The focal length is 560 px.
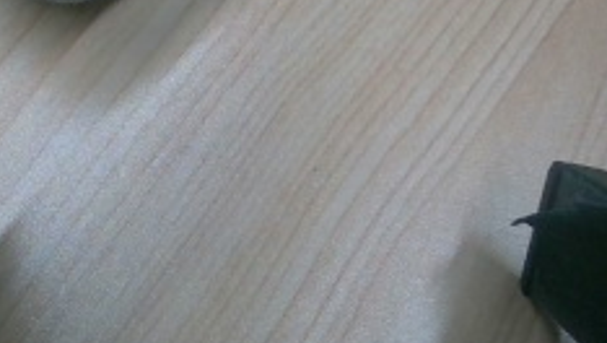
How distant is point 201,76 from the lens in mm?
109

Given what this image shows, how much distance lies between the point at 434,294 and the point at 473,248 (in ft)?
0.04

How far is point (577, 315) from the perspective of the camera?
0.08 metres

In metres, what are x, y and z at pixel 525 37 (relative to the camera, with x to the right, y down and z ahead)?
(0.045, -0.027, 0.126)

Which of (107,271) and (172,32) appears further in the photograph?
(172,32)

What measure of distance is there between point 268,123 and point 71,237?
4.2 cm

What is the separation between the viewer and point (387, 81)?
0.12 metres

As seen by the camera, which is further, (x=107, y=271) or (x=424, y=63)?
(x=424, y=63)

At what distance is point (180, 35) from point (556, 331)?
0.284 feet

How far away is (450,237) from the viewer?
0.339ft

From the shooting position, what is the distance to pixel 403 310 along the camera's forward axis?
0.316 feet

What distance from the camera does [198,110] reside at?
0.11 metres

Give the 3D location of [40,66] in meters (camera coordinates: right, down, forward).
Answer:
(-0.052, -0.021, 0.105)

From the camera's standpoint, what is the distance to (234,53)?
113 millimetres

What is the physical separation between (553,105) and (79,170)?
9.2 cm

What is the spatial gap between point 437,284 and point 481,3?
0.208ft

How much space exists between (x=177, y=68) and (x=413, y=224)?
53 millimetres

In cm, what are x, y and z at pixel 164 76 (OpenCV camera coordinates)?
(-2.7, -1.9, 10.8)

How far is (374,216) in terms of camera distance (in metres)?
0.10

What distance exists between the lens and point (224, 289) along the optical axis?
92 millimetres

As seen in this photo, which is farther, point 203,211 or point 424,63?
point 424,63
